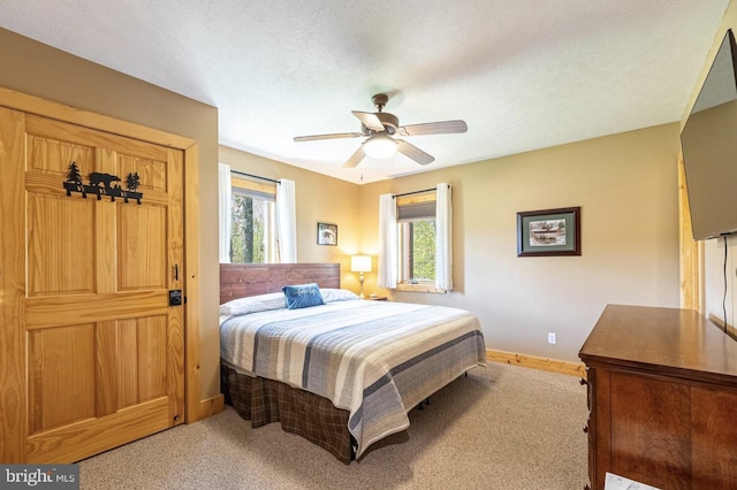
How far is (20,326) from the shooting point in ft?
6.07

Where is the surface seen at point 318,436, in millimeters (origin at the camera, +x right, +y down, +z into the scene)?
(-333, 1275, 2174)

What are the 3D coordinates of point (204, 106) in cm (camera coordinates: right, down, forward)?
(-135, -115, 270)

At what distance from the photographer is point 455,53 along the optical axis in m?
2.03

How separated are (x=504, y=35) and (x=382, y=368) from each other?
6.87ft

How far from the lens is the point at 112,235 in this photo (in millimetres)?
2193

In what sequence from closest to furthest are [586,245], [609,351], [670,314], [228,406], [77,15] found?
1. [609,351]
2. [77,15]
3. [670,314]
4. [228,406]
5. [586,245]

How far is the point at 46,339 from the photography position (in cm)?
195

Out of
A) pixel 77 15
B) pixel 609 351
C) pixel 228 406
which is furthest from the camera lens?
pixel 228 406

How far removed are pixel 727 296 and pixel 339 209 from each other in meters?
4.27

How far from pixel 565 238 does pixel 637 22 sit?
2.31 meters

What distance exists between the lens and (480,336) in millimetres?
3332

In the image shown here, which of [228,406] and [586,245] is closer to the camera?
[228,406]

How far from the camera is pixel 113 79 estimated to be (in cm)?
222

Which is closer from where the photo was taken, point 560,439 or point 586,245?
point 560,439

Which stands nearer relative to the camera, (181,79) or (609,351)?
(609,351)

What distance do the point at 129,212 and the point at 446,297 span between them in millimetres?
3688

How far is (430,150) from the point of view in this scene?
3.85 meters

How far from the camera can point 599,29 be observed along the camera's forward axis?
1.82 m

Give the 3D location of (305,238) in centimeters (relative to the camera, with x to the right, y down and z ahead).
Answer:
(-89, -9, 464)

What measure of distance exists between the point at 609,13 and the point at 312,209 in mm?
3765

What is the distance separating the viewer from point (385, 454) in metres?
2.11

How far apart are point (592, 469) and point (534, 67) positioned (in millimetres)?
2265
